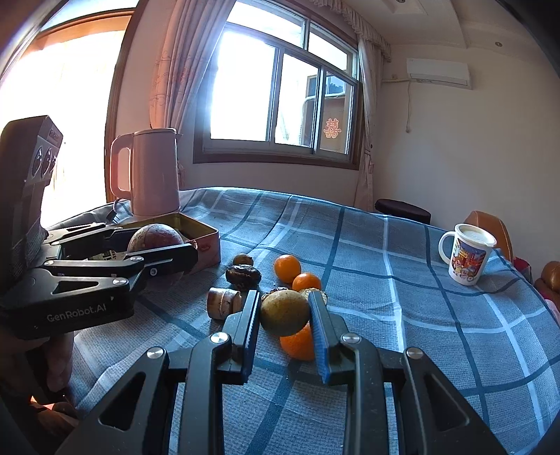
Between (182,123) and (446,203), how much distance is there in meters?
2.453

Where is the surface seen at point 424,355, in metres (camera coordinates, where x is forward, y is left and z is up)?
(0.061, -0.055, -0.044)

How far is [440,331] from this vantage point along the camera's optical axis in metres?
0.198

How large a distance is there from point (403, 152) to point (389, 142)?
8.12 inches

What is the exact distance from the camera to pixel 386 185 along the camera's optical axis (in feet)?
7.556

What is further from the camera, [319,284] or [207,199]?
[207,199]

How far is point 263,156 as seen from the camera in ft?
4.762

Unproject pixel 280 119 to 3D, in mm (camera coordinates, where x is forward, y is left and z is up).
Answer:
(1541, 13, 982)

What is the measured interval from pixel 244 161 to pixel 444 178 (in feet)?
6.636

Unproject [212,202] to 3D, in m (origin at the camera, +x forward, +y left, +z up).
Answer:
(0.529, 0.180, 0.099)

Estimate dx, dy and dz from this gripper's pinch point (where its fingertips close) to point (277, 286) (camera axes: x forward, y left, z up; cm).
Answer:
(14.6, 0.7, -2.2)

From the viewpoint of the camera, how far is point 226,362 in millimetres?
69

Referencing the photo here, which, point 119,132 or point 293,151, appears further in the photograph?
point 293,151

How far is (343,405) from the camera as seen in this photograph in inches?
4.99

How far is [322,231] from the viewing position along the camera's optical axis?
1.443 feet

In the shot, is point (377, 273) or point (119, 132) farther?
point (119, 132)

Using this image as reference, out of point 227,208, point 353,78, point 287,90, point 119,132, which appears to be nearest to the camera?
point 227,208

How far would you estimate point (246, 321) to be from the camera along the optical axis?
90 mm

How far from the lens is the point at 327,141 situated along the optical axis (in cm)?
199.3

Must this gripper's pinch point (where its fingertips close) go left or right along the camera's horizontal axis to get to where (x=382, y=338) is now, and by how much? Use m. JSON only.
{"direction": "right", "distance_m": 0.106}

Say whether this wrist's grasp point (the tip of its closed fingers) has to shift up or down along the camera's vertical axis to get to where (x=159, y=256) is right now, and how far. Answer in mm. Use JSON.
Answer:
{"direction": "up", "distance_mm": 27}

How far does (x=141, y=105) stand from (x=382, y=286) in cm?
130.9

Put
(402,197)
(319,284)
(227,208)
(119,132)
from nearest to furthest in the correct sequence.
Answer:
(319,284), (227,208), (119,132), (402,197)

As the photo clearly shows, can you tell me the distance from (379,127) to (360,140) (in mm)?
403

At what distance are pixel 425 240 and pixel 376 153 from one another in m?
2.335

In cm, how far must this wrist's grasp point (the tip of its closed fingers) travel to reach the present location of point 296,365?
8.1

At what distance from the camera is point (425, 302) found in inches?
9.97
